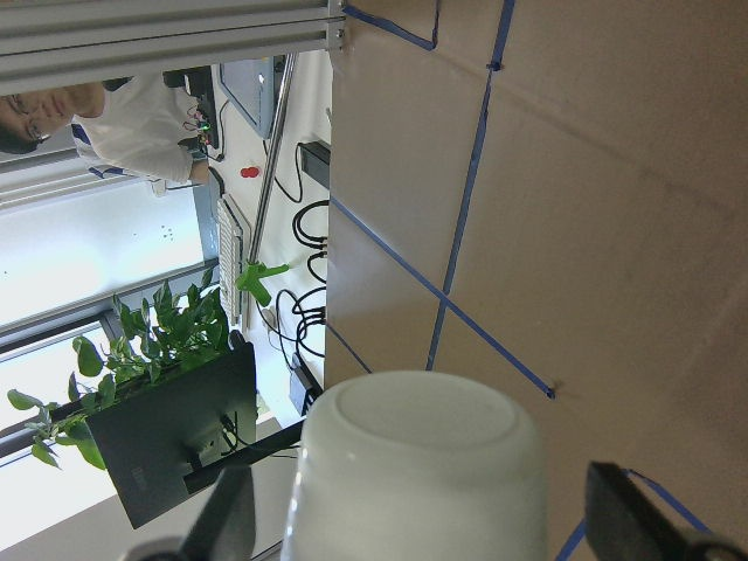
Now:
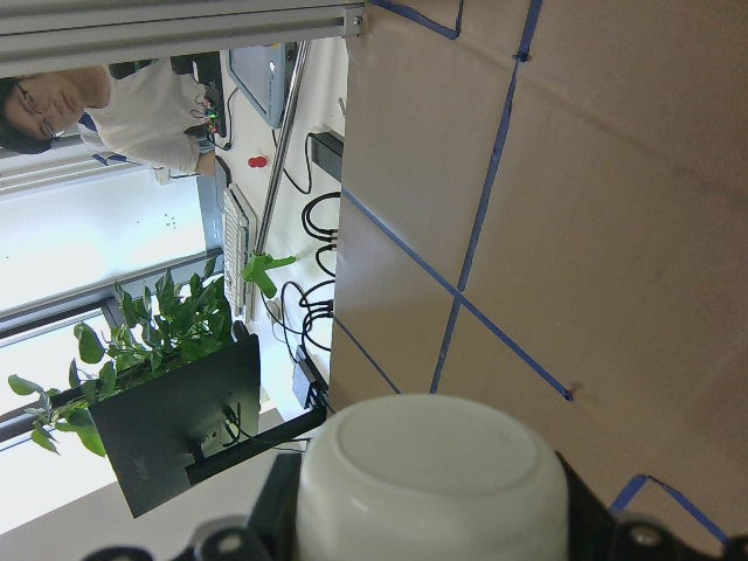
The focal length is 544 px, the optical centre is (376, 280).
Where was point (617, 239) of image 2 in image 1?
[590, 239]
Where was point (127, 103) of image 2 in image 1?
[121, 117]
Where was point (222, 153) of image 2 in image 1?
[215, 164]
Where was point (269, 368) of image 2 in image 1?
[266, 377]
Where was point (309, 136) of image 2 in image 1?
[298, 145]
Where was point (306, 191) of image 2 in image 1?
[297, 199]
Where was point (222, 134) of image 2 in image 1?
[215, 146]
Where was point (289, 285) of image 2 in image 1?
[283, 293]
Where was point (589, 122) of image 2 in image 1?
[560, 127]
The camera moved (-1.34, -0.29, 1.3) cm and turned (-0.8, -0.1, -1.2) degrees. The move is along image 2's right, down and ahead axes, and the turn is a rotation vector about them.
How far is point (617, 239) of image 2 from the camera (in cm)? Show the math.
In image 1: (590, 239)
Lens distortion: small
Corrected for the turn = (590, 239) rotated by (0.8, 0.1, 1.2) degrees = (592, 236)
Shift in x = 592 - 617 = -25 px
Pixels from centre = 592 - 376 = 216 px
Depth = (focal length · move right - pixels from centre · move ahead) / shift = (544 · (-1.34) - 216 · 1.3) / (-25) = (-728.96 - 280.8) / (-25) = -1009.76 / (-25) = 40.4 cm
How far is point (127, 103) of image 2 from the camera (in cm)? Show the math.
In image 1: (121, 117)
Lens distortion: small
Corrected for the turn = (121, 117) rotated by (0.8, 0.1, 1.2) degrees = (125, 103)
Shift in x = 125 - 127 = -2 px, too small to triangulate
Estimated depth ≈ 141.7 cm
